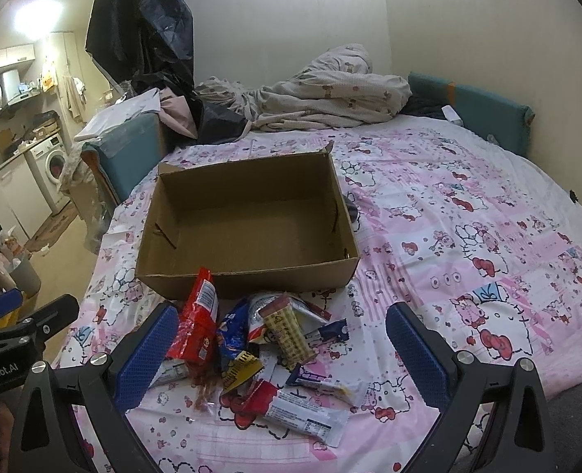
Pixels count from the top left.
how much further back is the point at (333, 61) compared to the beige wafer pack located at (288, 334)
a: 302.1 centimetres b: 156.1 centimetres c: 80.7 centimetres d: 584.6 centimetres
c
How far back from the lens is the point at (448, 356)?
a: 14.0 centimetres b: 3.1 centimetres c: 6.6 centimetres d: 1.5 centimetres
c
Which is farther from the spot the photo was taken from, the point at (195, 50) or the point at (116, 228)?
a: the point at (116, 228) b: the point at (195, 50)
b
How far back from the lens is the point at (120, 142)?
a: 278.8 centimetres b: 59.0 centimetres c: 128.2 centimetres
b
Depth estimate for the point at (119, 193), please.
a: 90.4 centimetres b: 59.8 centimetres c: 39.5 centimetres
b
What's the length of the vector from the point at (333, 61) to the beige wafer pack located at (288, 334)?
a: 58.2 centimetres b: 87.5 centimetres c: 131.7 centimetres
c
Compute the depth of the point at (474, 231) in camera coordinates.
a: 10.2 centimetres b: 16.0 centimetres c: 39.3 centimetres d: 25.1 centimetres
c
